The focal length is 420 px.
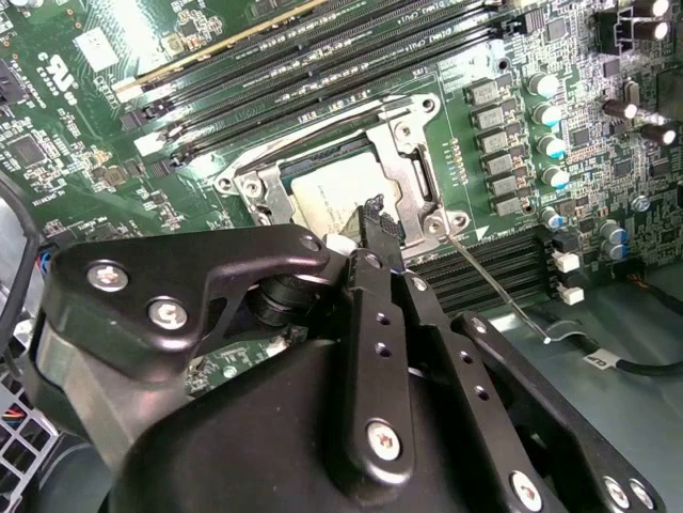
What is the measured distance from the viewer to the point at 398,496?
0.06 m

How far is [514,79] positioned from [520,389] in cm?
12.5

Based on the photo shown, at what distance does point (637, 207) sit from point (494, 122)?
0.09 metres

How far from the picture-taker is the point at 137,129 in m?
0.18

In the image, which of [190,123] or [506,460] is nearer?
[506,460]

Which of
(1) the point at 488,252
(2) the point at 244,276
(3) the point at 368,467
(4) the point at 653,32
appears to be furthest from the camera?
(1) the point at 488,252

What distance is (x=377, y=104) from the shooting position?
172mm

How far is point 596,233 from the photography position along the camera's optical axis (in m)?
0.20

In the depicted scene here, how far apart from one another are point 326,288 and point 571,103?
13.6 centimetres

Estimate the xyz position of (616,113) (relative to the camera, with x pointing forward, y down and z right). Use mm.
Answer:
(169, -56, 112)

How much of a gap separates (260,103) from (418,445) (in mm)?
142

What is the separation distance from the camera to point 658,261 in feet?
0.69

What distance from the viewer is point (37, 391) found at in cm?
8.0

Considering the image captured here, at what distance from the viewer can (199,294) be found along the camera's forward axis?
0.08 meters

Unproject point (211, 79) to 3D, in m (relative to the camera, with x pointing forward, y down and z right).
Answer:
(0.166, -0.068, -0.051)

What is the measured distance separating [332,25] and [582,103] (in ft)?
0.35

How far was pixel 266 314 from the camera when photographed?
115 mm

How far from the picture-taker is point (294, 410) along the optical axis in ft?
0.24

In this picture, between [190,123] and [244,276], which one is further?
[190,123]

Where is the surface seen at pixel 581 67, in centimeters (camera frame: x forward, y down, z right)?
(16.7, -7.4, 9.6)

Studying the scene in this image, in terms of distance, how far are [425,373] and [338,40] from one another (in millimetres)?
127

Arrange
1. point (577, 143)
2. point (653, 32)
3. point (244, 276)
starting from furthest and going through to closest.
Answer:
point (577, 143) → point (653, 32) → point (244, 276)

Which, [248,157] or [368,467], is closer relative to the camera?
[368,467]
